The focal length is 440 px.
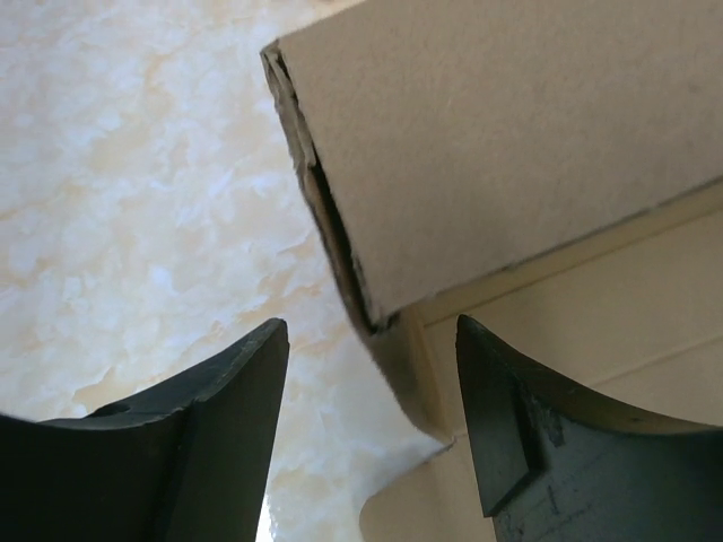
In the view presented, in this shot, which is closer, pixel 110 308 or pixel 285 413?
pixel 285 413

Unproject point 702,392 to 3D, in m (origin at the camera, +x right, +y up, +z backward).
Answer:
(0.157, -0.057, -0.205)

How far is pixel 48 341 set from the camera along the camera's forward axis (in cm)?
28.0

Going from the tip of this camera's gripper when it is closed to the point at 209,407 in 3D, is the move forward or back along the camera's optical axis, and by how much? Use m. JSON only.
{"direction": "back", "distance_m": 0.069}

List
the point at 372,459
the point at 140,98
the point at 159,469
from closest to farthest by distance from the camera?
1. the point at 159,469
2. the point at 372,459
3. the point at 140,98

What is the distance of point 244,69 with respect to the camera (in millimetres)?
321

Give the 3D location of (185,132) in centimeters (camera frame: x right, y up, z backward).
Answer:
(-12.9, 9.9, -31.2)

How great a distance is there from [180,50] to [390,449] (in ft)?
1.07

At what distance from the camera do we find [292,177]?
28.4cm

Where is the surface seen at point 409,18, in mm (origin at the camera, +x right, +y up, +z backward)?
(7, 41, -71)

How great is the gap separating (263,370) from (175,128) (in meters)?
0.26

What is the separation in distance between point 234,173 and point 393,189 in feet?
0.84

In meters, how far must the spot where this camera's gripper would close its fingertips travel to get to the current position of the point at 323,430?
0.11

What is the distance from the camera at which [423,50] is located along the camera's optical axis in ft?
0.22

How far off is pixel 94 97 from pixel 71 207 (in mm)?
95

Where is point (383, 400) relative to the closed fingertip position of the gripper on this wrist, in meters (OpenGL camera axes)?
(0.008, -0.048, -0.082)

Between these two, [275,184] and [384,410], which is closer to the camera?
[384,410]

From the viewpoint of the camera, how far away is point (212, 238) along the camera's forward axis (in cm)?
28.1

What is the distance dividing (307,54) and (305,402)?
198 mm

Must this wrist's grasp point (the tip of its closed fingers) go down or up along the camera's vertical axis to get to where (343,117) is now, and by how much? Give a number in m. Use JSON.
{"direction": "up", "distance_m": 0.042}

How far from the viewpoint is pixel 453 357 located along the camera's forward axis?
0.757 feet

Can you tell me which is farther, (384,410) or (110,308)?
(110,308)

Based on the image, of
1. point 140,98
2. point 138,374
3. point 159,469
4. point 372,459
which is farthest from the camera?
point 140,98

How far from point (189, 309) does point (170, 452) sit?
219mm

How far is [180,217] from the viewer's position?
0.29 meters

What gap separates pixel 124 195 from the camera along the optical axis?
0.30 m

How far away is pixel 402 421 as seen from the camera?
0.23 meters
